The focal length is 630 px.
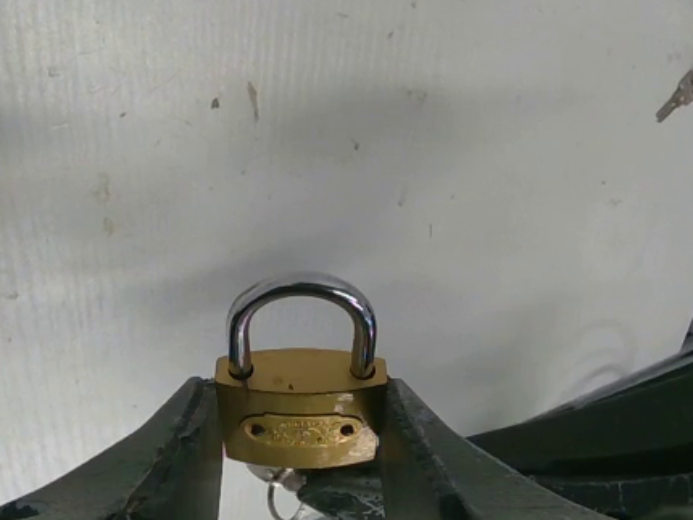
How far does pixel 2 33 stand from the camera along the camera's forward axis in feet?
0.613

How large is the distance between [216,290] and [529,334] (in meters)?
0.251

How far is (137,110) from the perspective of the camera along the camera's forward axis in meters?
0.220

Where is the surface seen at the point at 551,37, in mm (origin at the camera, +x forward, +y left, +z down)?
(344, -106, -114)

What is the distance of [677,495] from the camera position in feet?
0.525

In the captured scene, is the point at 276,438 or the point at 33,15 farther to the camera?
the point at 33,15

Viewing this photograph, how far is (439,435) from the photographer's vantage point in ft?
0.340

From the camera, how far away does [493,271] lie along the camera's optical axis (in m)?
0.386

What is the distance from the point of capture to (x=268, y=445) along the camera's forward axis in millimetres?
135

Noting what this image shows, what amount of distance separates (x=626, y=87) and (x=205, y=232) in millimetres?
286

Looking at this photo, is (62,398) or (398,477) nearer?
(398,477)

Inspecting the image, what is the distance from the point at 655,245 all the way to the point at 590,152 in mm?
144

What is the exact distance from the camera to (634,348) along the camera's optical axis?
1.812 ft

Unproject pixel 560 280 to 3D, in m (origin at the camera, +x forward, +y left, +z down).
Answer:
(0.436, -0.143, 0.015)

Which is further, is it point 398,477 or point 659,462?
point 659,462

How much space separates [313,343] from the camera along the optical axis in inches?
12.30

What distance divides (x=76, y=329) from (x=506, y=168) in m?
0.240
